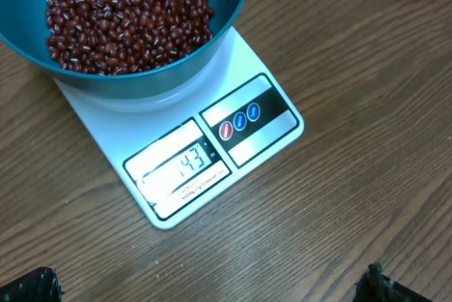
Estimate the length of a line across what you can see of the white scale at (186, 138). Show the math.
Actual span ≈ 15.0 cm
Edge pixels: (108, 158), (257, 56)
Span in pixels = √((257 - 108)² + (158 - 56)²) = 181 px
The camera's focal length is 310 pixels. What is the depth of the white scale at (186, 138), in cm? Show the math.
Depth = focal length × actual span / span in pixels = 310 × 15.0 / 181 = 25.7 cm
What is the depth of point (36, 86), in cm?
27.1
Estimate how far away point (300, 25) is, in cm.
30.4
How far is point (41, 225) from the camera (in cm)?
24.5
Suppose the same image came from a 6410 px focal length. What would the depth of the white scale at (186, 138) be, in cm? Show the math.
Depth = focal length × actual span / span in pixels = 6410 × 15.0 / 181 = 531.2 cm
